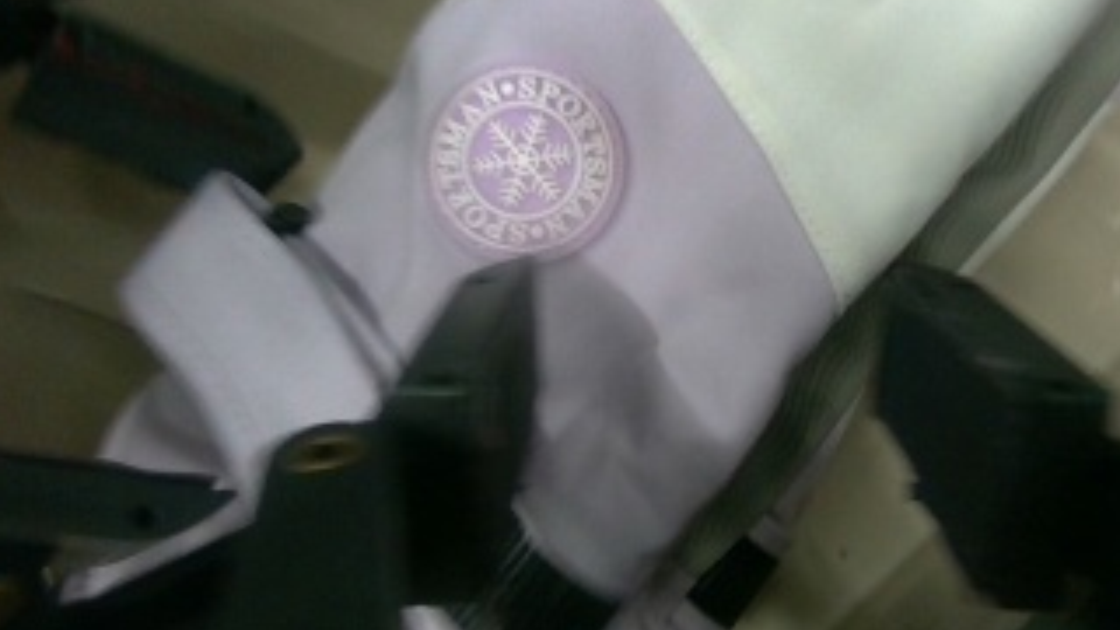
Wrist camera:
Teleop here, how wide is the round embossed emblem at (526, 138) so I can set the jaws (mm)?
The round embossed emblem at (526, 138): about 29 millimetres.

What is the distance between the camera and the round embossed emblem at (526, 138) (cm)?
About 11.5 centimetres.

